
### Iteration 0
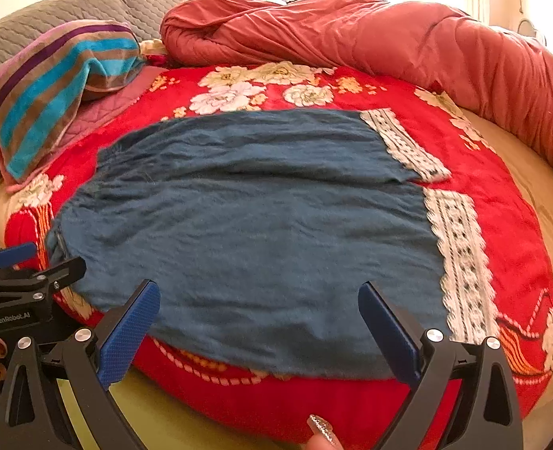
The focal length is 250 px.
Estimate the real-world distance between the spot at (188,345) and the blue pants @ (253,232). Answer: 0.113m.
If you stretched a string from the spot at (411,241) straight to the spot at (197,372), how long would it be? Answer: 0.218m.
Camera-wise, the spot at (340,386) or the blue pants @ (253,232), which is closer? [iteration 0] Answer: The spot at (340,386).
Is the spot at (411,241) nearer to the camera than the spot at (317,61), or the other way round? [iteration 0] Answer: The spot at (411,241).

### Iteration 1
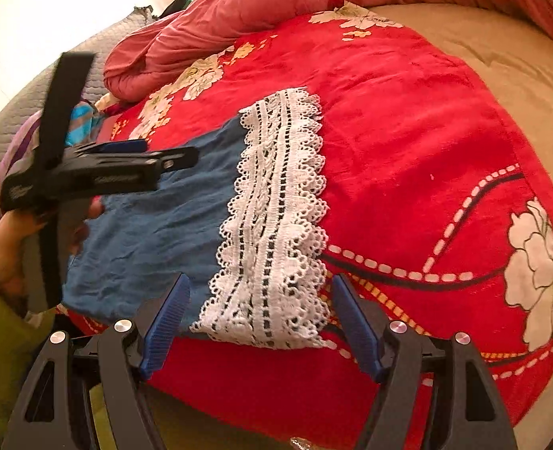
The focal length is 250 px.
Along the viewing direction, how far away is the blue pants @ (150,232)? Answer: 0.205m.

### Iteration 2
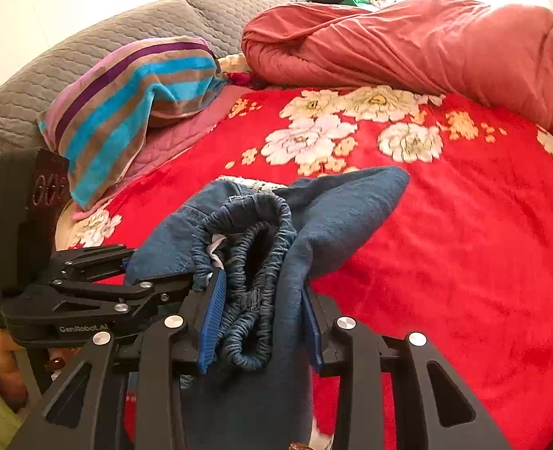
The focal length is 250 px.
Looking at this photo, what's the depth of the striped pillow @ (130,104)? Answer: 0.473m.
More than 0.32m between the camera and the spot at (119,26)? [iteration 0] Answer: Yes.
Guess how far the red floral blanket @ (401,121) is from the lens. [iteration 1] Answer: 0.137m.
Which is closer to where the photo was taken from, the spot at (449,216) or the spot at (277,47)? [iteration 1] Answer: The spot at (449,216).
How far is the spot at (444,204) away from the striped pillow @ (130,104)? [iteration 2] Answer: 0.662m.
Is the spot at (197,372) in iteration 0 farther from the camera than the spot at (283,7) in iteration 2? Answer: No.
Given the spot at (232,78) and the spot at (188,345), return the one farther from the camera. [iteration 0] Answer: The spot at (232,78).
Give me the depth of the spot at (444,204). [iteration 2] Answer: 0.222m.
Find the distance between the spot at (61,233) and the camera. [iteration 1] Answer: 0.138m.
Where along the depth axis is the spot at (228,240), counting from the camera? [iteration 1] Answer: 0.153m.
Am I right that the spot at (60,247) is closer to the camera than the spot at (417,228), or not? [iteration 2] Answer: No.
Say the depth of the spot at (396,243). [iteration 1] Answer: 0.104m.
